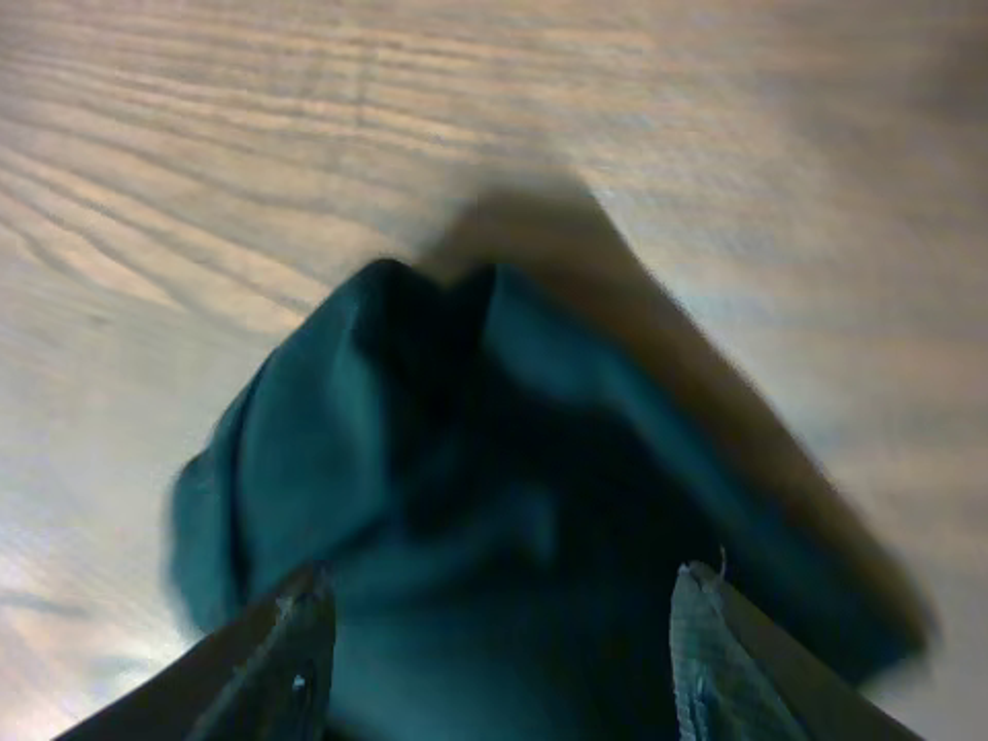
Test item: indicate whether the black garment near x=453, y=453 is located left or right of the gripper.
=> Left.
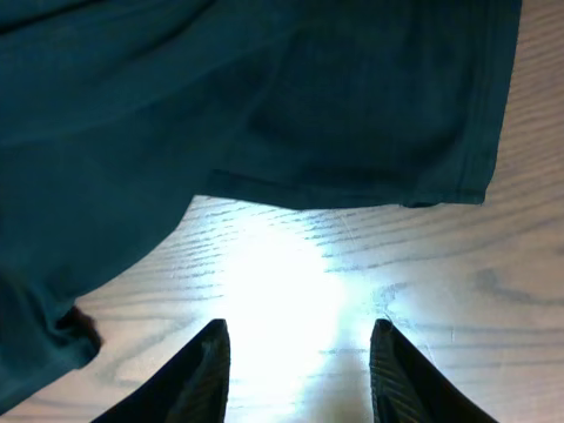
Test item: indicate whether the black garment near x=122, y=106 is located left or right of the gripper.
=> Left.
